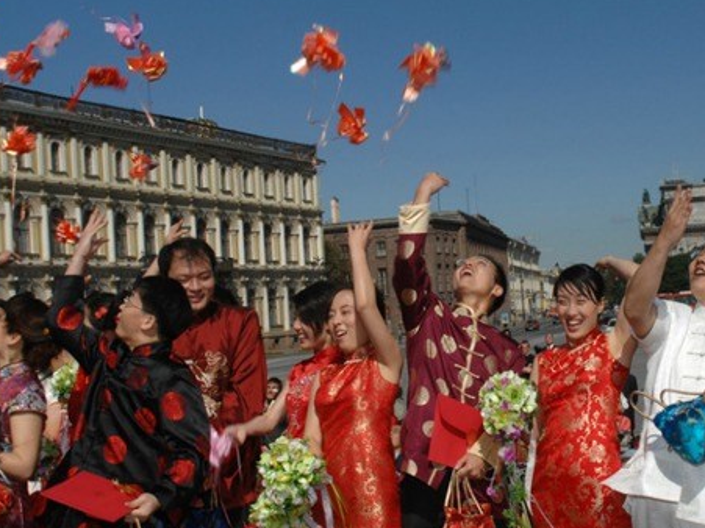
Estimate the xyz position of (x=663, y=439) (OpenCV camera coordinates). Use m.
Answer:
(1.12, 0.63, 3.83)

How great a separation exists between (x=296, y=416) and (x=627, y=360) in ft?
5.09

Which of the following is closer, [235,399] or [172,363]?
[172,363]

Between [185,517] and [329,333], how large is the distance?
3.40 feet

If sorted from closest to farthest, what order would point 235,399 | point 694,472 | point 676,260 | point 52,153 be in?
point 694,472, point 235,399, point 52,153, point 676,260

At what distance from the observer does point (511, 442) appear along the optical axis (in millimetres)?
4320

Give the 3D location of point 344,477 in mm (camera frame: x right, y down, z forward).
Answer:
(-30, 896, 4614)

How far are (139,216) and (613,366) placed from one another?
2185 inches

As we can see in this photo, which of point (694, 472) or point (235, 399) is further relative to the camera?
point (235, 399)

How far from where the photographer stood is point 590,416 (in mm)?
4235

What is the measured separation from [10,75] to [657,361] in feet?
16.7

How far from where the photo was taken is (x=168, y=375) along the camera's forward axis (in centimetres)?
431

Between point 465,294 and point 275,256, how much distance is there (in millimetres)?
62954

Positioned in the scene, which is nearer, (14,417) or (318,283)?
(14,417)

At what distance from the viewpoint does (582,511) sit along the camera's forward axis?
4222 millimetres

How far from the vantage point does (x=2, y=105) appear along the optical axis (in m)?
51.0

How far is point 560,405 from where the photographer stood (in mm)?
4299

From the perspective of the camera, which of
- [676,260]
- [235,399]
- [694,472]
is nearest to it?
[694,472]

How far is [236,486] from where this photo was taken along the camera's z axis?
506 centimetres

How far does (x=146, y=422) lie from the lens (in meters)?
4.25

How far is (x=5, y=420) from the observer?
4.45 metres

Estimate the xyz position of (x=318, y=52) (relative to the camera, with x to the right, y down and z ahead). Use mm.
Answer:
(-192, -1223, 6407)

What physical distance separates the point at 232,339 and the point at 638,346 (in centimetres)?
205
